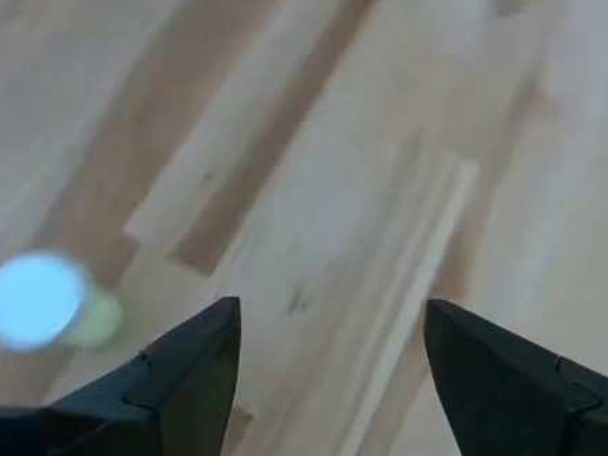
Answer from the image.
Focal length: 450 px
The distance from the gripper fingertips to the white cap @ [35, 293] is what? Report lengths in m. 0.092 meters.
